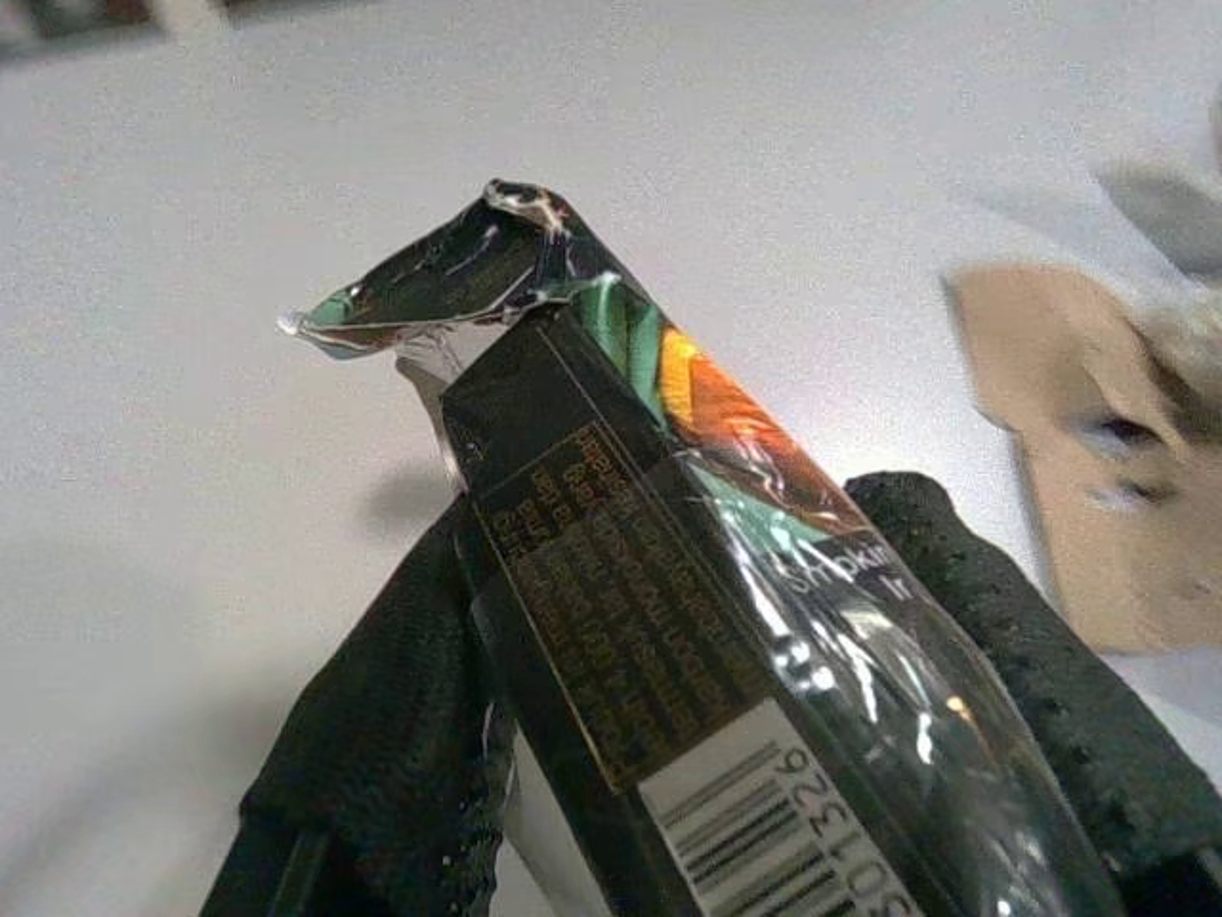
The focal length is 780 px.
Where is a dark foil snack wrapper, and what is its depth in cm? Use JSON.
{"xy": [766, 730], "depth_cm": 5.6}
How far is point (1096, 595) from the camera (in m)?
0.18
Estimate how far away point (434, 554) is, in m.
0.08
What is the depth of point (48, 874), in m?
0.13
